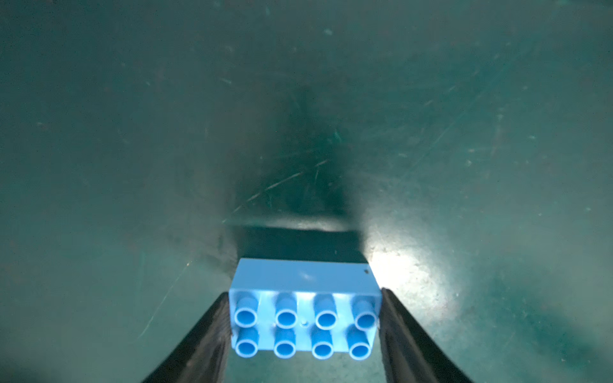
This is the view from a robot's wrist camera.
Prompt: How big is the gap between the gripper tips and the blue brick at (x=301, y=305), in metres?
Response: 0.012

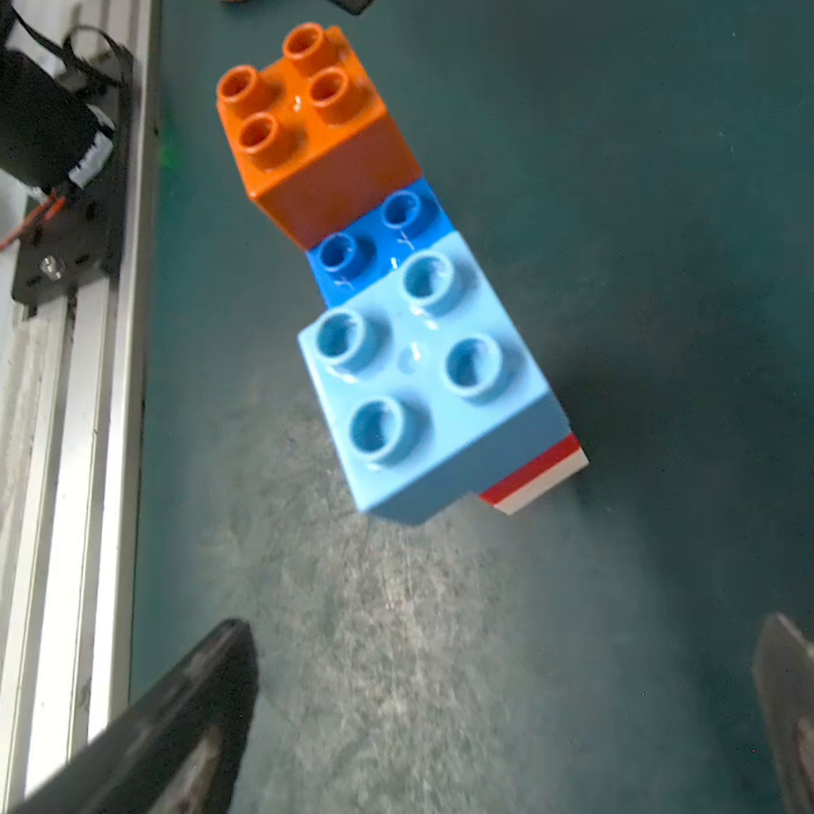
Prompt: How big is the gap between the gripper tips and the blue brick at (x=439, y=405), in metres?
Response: 0.042

